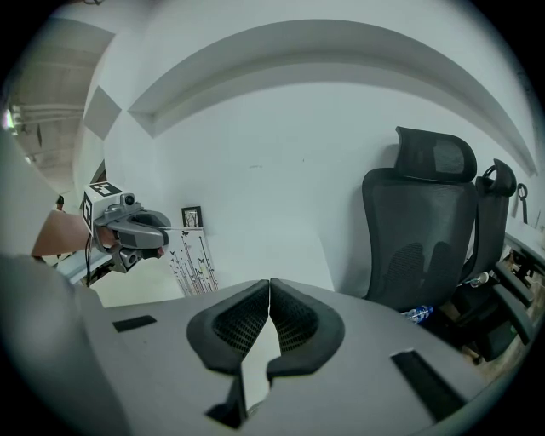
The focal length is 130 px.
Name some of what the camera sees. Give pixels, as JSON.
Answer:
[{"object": "black mesh office chair", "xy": [421, 230]}]

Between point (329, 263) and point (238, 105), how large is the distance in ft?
2.391

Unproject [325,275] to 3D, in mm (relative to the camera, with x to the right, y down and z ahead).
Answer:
(134, 151, 290)

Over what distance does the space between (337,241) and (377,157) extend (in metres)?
0.343

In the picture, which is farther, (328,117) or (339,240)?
(339,240)

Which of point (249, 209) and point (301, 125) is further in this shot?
point (249, 209)

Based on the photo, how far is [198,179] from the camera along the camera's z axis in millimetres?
513

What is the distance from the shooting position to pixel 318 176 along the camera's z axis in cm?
41.9

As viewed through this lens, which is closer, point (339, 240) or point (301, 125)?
point (301, 125)

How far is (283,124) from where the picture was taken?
0.386 m

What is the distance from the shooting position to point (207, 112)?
413 mm

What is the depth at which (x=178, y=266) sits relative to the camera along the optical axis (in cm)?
15.9

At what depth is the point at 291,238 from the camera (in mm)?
486

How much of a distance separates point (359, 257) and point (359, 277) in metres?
0.113

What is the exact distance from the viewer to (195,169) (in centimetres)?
50.3

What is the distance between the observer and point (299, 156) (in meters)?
0.411

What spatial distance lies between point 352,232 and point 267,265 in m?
0.343

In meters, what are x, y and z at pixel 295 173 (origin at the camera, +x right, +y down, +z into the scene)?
(0.081, -0.145, 0.432)
